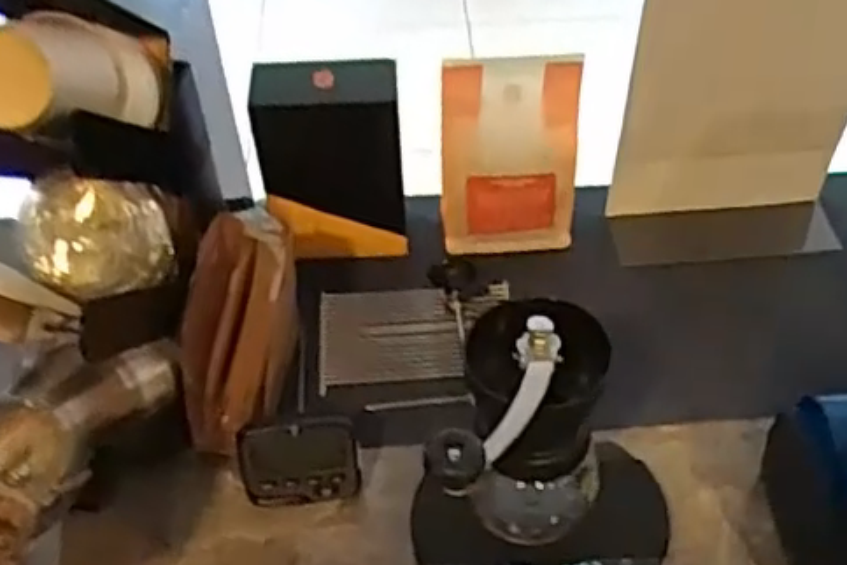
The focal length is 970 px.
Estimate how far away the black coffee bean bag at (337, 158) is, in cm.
82.7
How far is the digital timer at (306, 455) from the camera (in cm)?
70.7
